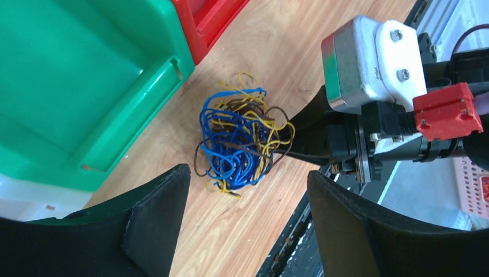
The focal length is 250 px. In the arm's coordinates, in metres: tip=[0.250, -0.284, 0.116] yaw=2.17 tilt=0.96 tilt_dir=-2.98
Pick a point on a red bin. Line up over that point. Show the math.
Red bin: pixel (206, 15)
Going straight down, the gripper lands at: (191, 155)
Gap right in the picture ≈ -0.006 m, ignoring height (the point only appears right of the landing spot because of the viewpoint)
Gap up in the picture ≈ 0.112 m
Picture right, in the arm's axes = (cos(yaw), sin(yaw)) = (cos(2.17), sin(2.17)) = (-0.564, 0.826)
Picture up, in the arm's axes = (-sin(yaw), cos(yaw)) = (-0.826, -0.564)
Move = gap right * picture right + gap up * picture up = -0.006 * (-0.564, 0.826) + 0.112 * (-0.826, -0.564) = (-0.089, -0.068) m
Goal = tip + move = (0.250, -0.284) + (-0.089, -0.068) = (0.161, -0.352) m
Length of the move = sqrt((-0.089)^2 + (-0.068)^2) = 0.112 m
Lined up before moving (within 0.02 m)? 0.112 >= 0.02, so no
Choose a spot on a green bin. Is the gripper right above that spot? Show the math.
Green bin: pixel (97, 63)
Going straight down, the gripper lands at: (191, 155)
Gap right in the picture ≈ -0.077 m
Gap up in the picture ≈ 0.075 m
Picture right, in the arm's axes = (cos(yaw), sin(yaw)) = (cos(2.17), sin(2.17)) = (-0.564, 0.826)
Picture up, in the arm's axes = (-sin(yaw), cos(yaw)) = (-0.826, -0.564)
Move = gap right * picture right + gap up * picture up = -0.077 * (-0.564, 0.826) + 0.075 * (-0.826, -0.564) = (-0.019, -0.106) m
Goal = tip + move = (0.250, -0.284) + (-0.019, -0.106) = (0.231, -0.390) m
Length of the move = sqrt((-0.019)^2 + (-0.106)^2) = 0.108 m
Lined up (within 0.02 m)? 0.108 >= 0.02, so no
